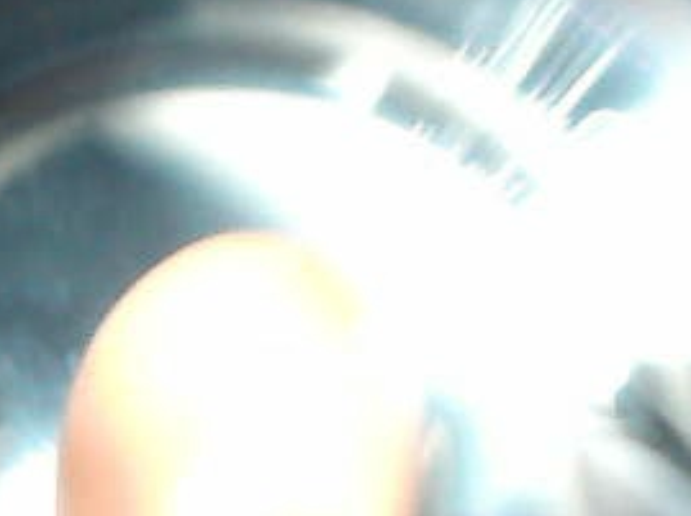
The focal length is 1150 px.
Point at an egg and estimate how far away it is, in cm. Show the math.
Position in the image: (240, 512)
Edges: (57, 484), (418, 503)
Apparent span = sqrt((418 - 57)^2 + (503 - 484)^2) = 361 px
Real span: about 4.8 cm
Depth = focal length * real span / apparent span = 1150 * 4.8 / 361 = 15.3 cm
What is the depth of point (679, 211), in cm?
18.2
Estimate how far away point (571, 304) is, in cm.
19.4
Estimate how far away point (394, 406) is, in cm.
16.0
